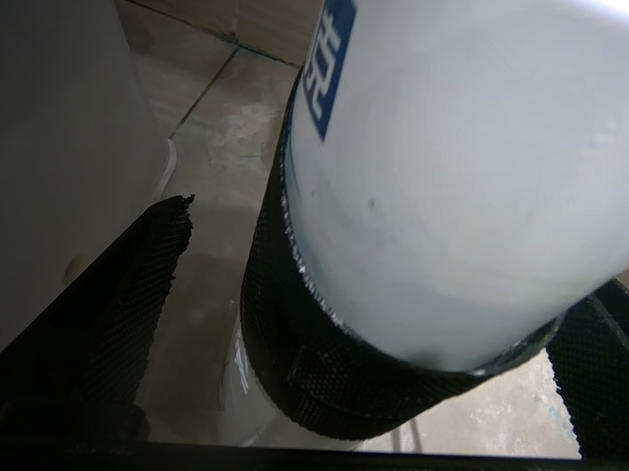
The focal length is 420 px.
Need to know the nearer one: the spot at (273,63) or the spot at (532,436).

the spot at (532,436)

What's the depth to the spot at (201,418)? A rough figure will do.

about 184 mm

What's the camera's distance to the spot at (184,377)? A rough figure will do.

about 192 mm

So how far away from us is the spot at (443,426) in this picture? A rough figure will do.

about 208 mm

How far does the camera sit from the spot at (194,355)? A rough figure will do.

about 200 mm

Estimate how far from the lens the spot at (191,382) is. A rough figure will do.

about 192 mm

